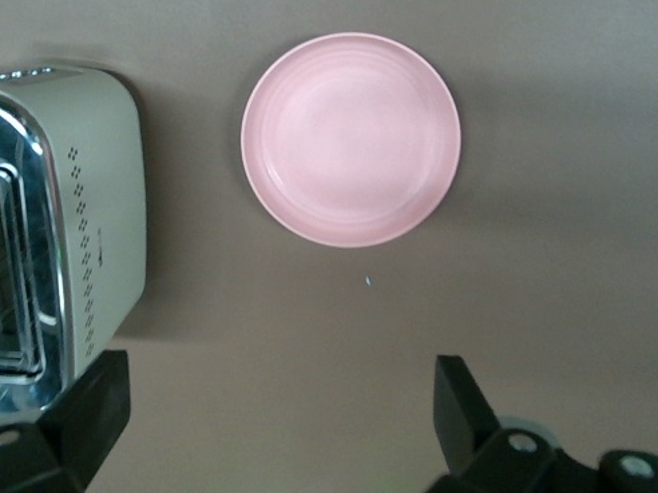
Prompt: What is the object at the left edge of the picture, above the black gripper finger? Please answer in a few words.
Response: A white and silver toaster

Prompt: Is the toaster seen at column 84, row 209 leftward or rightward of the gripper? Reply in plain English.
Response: From what I can see, left.

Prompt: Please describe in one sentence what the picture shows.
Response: The picture shows a pink plate and part of a white and silver toaster on a plain greyish surface, with black gripper fingers visible along the bottom edge.

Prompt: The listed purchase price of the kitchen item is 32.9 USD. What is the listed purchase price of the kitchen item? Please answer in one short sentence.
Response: The listed purchase price is 32.9 USD.

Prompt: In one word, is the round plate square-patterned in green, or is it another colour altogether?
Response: Pink

